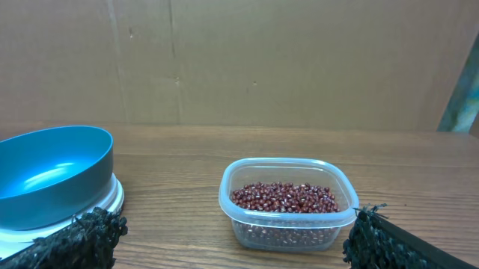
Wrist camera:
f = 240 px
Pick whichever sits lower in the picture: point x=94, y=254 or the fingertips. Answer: point x=94, y=254
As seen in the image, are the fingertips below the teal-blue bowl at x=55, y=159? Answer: yes
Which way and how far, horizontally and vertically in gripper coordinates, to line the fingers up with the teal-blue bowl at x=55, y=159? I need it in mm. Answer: left: 282mm, down: 120mm
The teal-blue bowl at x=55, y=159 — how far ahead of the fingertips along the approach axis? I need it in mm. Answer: 247mm
